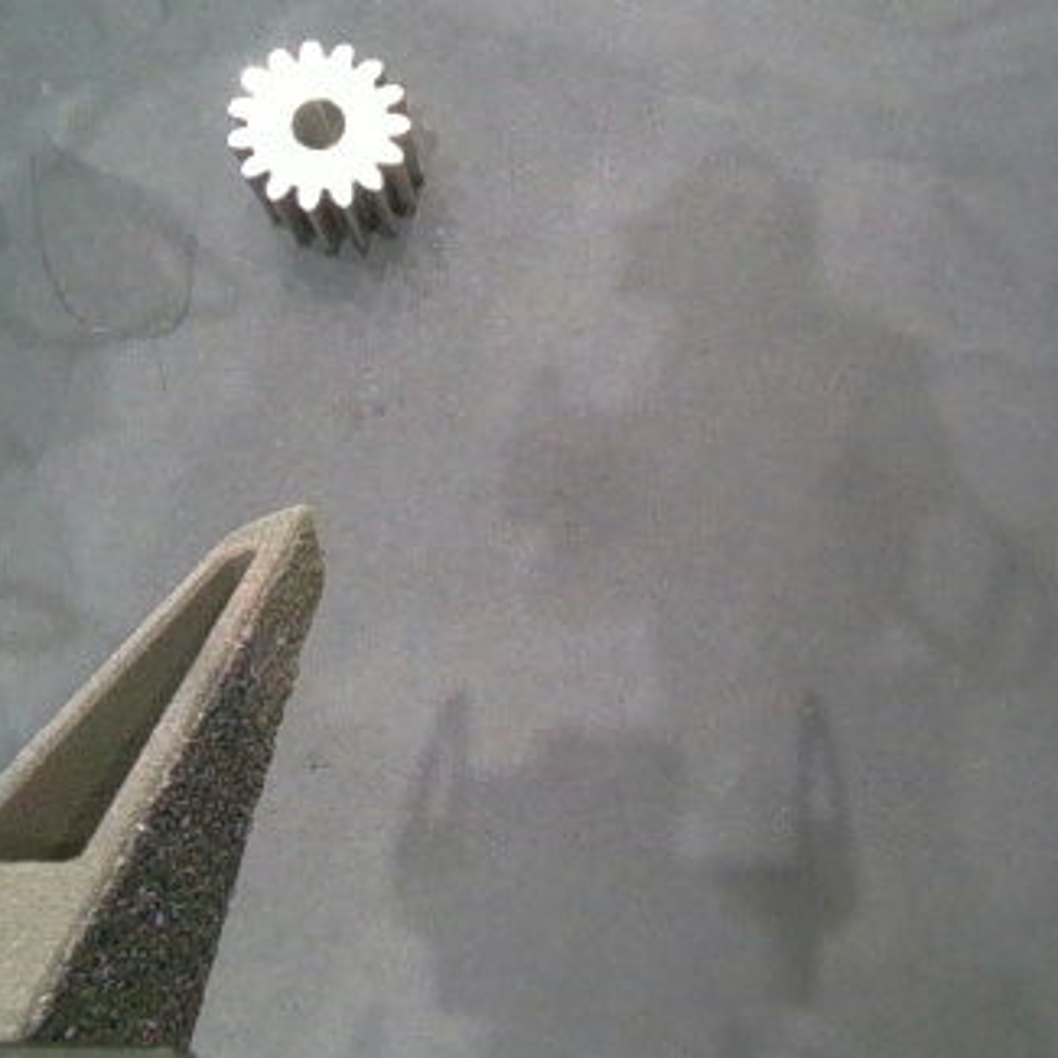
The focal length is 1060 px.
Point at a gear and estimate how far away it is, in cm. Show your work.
Pixel: (323, 141)
Edge pixels: (257, 191), (402, 97)
Apparent size = √((402 − 257)² + (191 − 97)²) = 173 px
Actual size ≈ 4.8 cm
Depth = focal length × actual size / apparent size = 1060 × 4.8 / 173 = 29.4 cm
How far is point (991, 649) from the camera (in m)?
0.32
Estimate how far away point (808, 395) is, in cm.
32.1
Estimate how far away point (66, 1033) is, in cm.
6.9
